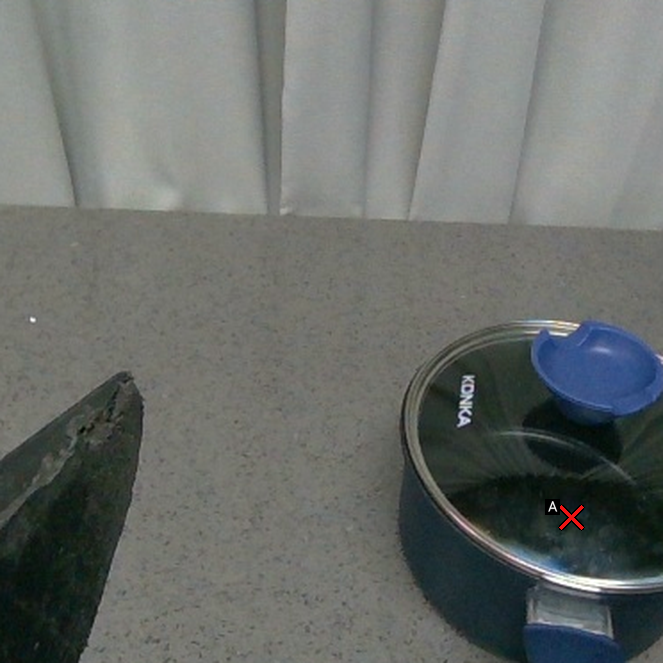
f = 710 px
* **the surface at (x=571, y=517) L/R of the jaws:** right
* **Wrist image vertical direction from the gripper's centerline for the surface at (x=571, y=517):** down
